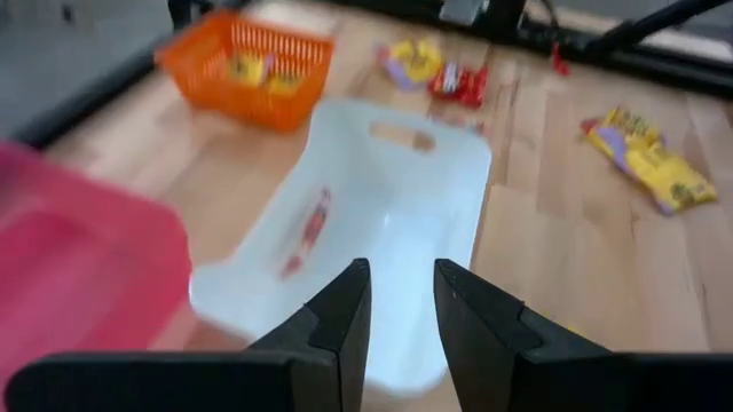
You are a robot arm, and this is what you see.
| the red-and-white stick seen at (x=308, y=234) sideways correction | 5.9 centimeters left |
| forward gripper travel left to the red-and-white stick seen at (x=308, y=234) | 17.3 centimeters |
